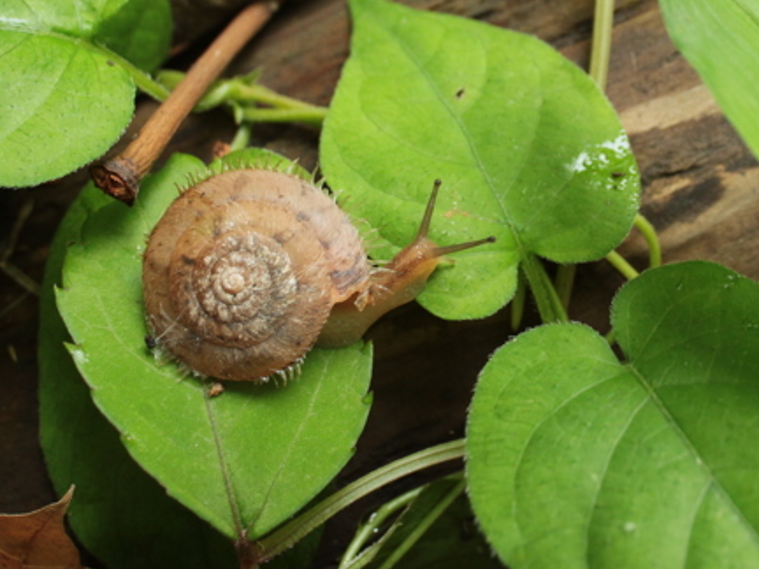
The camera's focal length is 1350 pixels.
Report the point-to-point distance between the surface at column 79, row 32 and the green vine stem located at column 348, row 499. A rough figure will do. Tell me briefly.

Around 54mm.

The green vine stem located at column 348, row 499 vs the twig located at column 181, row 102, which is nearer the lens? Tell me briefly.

the green vine stem

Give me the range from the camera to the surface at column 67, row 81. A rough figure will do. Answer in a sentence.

The camera is 132mm from the surface at column 67, row 81.

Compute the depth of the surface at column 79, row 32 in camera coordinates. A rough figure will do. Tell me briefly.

About 136mm.

